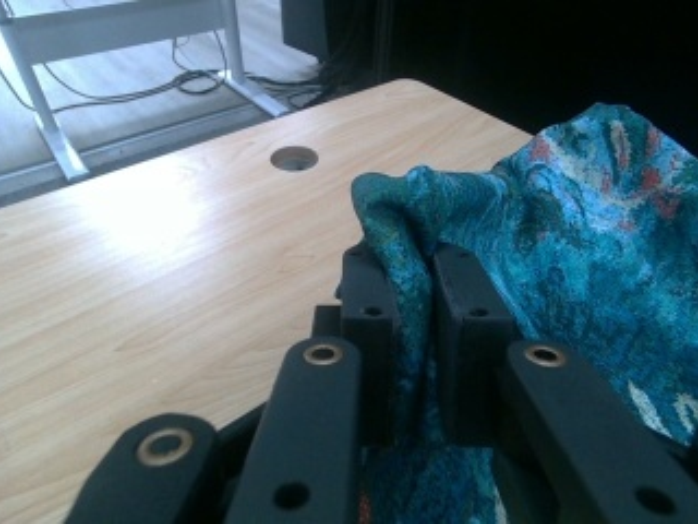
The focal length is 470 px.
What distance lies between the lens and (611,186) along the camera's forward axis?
0.17m

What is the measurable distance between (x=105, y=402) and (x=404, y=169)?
0.33m

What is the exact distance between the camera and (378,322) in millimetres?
81

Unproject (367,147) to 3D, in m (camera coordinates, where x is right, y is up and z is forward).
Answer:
(0.020, 0.124, 0.511)

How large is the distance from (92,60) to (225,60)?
0.71 metres

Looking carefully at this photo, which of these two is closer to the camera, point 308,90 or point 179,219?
point 179,219

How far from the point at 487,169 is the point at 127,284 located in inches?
13.90

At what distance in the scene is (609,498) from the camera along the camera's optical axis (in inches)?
1.84

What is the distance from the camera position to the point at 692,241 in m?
0.15

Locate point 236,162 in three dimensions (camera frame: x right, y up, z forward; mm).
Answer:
(-113, 100, 480)

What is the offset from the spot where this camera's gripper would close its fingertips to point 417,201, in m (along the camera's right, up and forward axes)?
(0.003, 0.021, 0.001)

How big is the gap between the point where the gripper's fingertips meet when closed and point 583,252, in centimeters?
8.1

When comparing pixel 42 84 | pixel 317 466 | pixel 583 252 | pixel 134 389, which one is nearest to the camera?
pixel 317 466

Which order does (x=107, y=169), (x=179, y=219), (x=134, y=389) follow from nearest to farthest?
(x=134, y=389), (x=179, y=219), (x=107, y=169)

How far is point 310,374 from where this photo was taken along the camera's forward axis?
6.8 cm

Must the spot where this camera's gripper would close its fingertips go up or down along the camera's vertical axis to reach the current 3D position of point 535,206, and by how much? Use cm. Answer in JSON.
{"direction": "up", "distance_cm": 2.5}

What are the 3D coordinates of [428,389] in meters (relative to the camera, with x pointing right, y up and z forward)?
(0.016, -0.025, 0.092)

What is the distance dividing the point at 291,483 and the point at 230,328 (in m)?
0.29

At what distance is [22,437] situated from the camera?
26.7 centimetres

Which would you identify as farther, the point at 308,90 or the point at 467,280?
the point at 308,90

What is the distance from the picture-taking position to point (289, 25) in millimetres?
2031

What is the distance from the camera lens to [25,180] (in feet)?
4.94

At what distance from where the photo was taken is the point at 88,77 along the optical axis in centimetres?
208.2

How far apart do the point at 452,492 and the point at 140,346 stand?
0.27m

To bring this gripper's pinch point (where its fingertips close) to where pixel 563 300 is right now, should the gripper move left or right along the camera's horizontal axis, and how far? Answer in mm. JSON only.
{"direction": "right", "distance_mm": 56}

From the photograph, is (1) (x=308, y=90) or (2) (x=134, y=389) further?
(1) (x=308, y=90)

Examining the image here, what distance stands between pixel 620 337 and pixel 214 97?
2.08m
